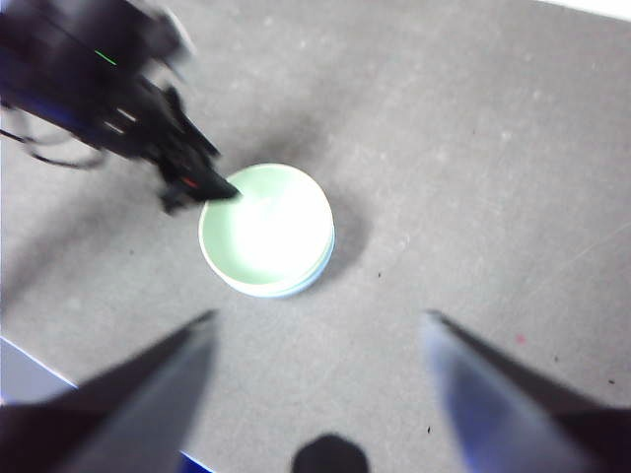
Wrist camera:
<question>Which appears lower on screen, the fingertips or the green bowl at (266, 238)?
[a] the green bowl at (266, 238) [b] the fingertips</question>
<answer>b</answer>
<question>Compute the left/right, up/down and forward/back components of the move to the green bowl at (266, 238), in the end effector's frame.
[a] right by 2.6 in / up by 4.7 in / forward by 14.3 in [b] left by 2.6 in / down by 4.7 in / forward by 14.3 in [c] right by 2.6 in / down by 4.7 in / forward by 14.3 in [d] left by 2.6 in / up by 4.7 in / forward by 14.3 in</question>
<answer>b</answer>
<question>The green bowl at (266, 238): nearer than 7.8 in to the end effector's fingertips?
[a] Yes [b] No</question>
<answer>b</answer>
